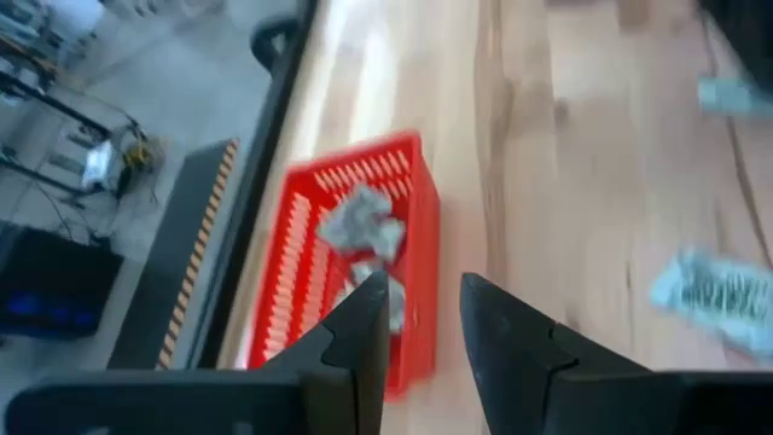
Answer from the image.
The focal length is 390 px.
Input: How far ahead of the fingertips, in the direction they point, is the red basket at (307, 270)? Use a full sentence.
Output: Along where the gripper points, the separation between its tips and the red basket at (307, 270) is 0.158 m.
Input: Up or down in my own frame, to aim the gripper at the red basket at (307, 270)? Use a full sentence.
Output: To aim directly at the red basket at (307, 270), the end effector must shift, in its own frame, down.
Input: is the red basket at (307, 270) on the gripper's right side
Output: No.
